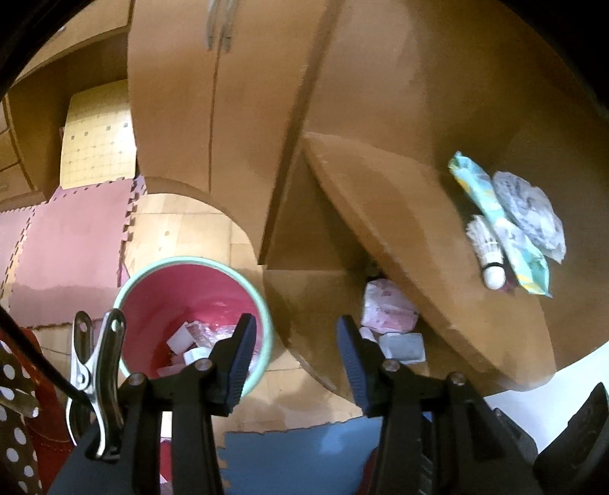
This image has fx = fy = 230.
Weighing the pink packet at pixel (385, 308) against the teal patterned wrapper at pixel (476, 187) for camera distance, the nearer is the teal patterned wrapper.
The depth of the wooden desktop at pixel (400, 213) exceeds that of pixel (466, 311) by 4.7 centimeters.
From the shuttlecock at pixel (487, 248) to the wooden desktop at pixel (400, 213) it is 11.4 centimeters.
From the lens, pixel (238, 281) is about 35.9 centimeters away.
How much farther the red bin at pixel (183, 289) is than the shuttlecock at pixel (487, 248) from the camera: 23.5 centimeters.
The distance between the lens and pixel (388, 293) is 48.5 centimeters.
